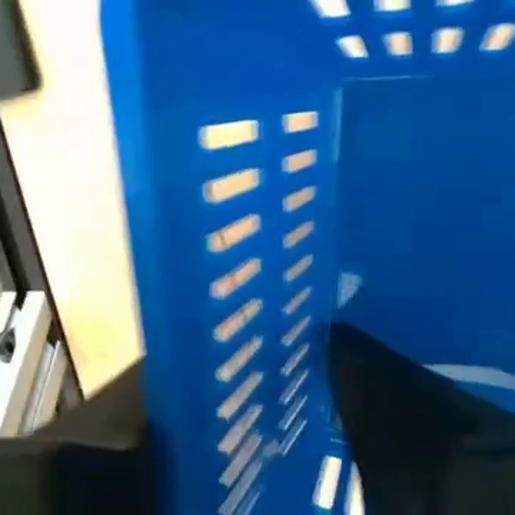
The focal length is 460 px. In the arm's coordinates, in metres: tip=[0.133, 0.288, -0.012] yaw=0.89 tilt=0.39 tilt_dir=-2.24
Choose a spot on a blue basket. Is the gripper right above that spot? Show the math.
Blue basket: at (422, 148)
Where the gripper would land: (271, 339)
Gap right in the picture: about 0.027 m
Gap up in the picture: about 0.044 m
Picture right, in the arm's axes = (cos(yaw), sin(yaw)) = (cos(0.89), sin(0.89)) = (0.629, 0.777)
Picture up, in the arm's axes = (-sin(yaw), cos(yaw)) = (-0.777, 0.629)
Move = gap right * picture right + gap up * picture up = 0.027 * (0.629, 0.777) + 0.044 * (-0.777, 0.629) = (-0.017, 0.049) m
Target = tip + move = (0.133, 0.288) + (-0.017, 0.049) = (0.116, 0.337) m
Distance to move = sqrt((-0.017)^2 + 0.049^2) = 0.052 m
Lined up (within 0.02 m)? 0.052 >= 0.02, so no
